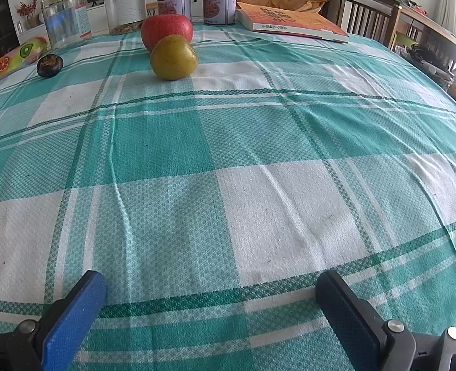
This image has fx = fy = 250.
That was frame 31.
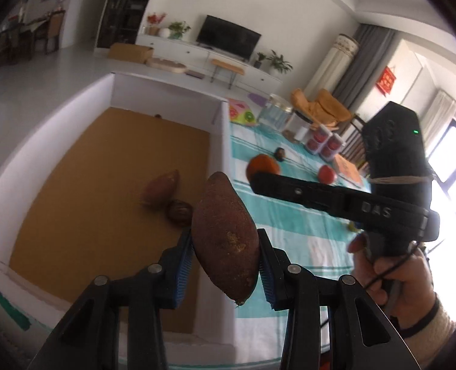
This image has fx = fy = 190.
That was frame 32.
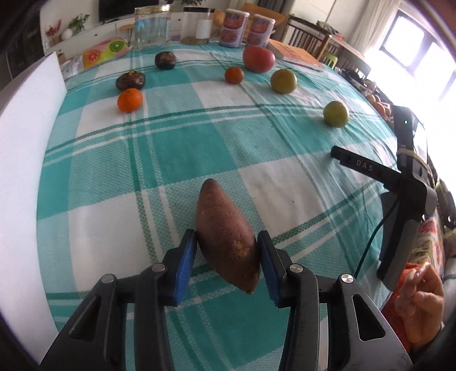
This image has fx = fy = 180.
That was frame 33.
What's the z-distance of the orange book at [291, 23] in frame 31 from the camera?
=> The orange book at [291, 23] in frame 31 sits about 14.9 in away.
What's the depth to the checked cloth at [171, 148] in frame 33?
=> Around 6.8 in.
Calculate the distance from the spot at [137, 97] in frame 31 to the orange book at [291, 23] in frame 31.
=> Roughly 13.5 in in a straight line.
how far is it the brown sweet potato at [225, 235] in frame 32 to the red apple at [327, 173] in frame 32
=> I'd say 22.0 in.
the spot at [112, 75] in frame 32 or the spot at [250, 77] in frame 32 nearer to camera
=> The spot at [112, 75] in frame 32 is nearer the lens.
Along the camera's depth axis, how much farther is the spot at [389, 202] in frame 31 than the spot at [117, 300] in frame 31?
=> 1.9 in farther.
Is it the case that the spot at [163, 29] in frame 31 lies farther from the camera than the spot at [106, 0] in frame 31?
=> Nope.
